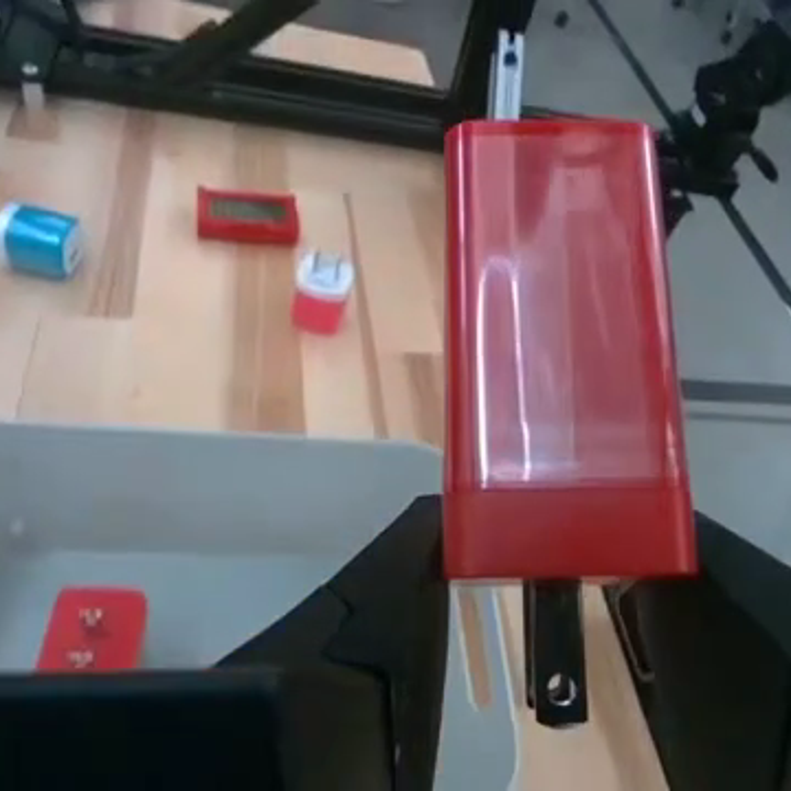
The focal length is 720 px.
Input: Actual length of the red block, please. Tell me briefly.
Output: It comes to about 5.6 cm.
Input: Looking at the red block, how wide is it? Tell me briefly.
Output: Approximately 2.6 cm.
